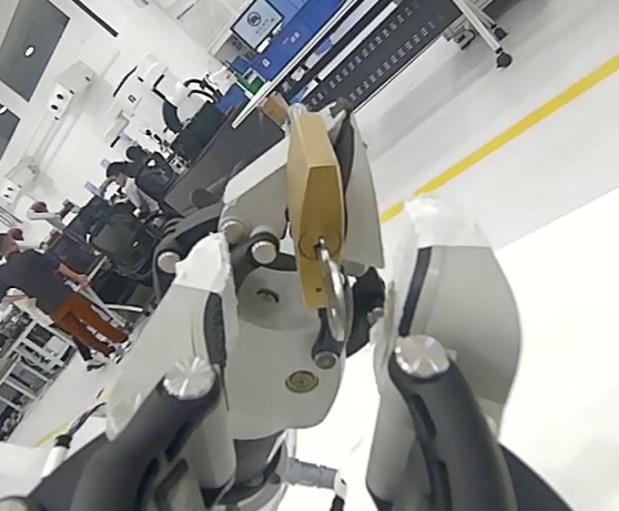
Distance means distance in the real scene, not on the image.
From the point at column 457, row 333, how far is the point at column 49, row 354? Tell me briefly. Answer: My estimate is 6.33 metres.
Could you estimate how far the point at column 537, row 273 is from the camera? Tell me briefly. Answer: 0.55 metres.
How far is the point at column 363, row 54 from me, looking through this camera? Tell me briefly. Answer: Approximately 2.77 metres.
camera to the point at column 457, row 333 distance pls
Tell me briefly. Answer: Estimated at 0.11 metres.
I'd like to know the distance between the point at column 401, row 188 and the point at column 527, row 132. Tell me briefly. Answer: My estimate is 0.69 metres.
